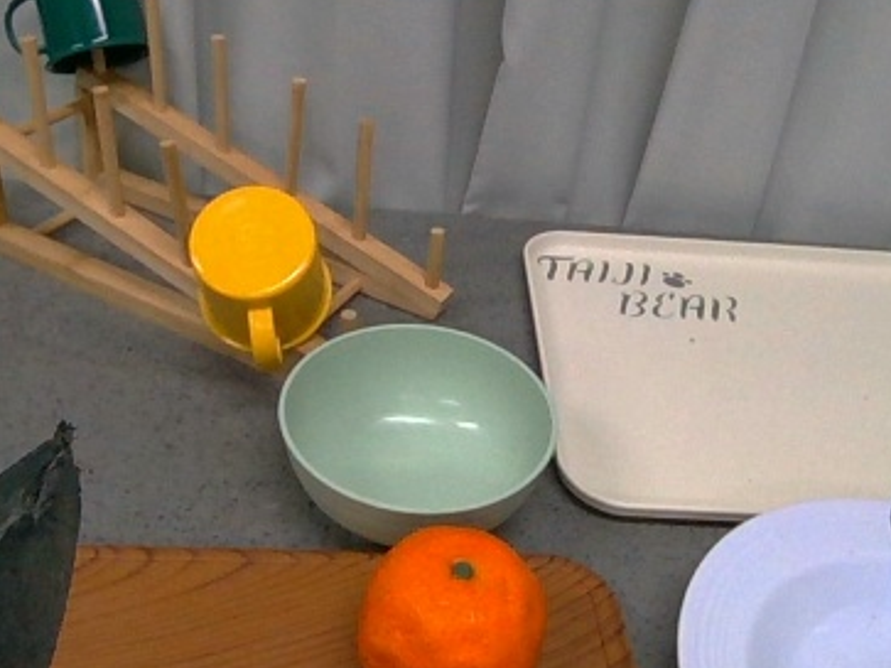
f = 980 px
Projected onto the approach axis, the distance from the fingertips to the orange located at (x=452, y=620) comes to 17.0 cm.
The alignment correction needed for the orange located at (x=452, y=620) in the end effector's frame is 1.3 cm right and 21.1 cm down.
